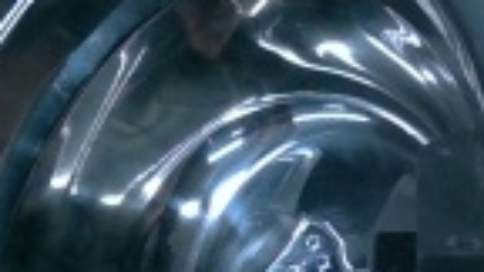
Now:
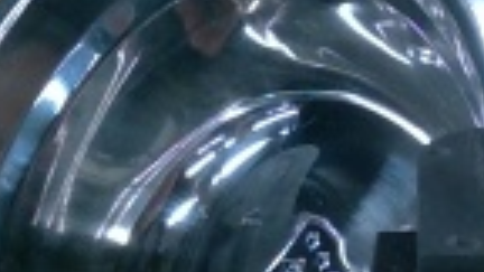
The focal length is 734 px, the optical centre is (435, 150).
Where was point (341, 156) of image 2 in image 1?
moved
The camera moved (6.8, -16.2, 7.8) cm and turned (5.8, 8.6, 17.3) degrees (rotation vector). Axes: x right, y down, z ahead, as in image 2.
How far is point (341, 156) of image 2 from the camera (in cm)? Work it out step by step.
Match in image 1: it moved, so can't triangulate
Depth by eye ~ 13.1 cm
